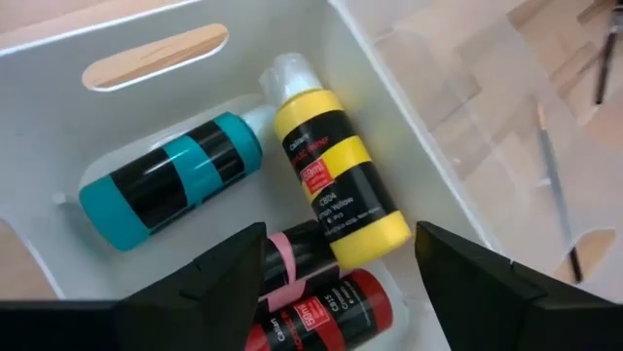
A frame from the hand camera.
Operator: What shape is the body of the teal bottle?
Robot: The body of the teal bottle is a cylinder.
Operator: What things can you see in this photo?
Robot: Bottles, a white bin, thin sticks, gripper fingers
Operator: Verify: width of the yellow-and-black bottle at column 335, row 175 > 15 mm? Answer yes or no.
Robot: Yes
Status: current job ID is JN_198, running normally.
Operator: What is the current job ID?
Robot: JN_198
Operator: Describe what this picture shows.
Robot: A dark gripper is above a white bin holding several colourful bottles, with a clear container and thin sticks off to the right.
